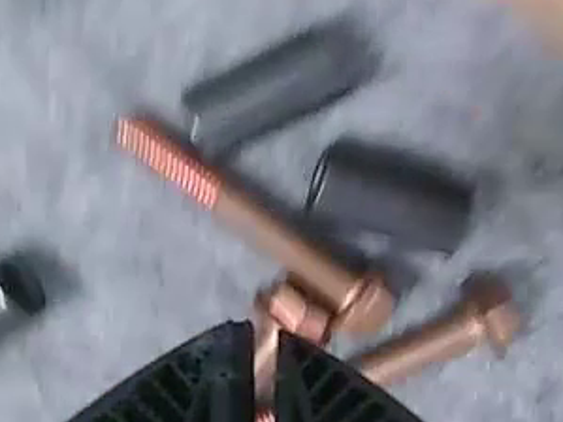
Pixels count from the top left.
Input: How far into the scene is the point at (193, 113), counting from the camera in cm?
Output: ~17.8 cm
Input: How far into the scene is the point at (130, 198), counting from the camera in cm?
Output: ~19.9 cm
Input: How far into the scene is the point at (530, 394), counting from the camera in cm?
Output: ~21.4 cm
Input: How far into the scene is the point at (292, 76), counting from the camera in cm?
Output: ~17.6 cm
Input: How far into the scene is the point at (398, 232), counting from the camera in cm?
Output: ~18.6 cm
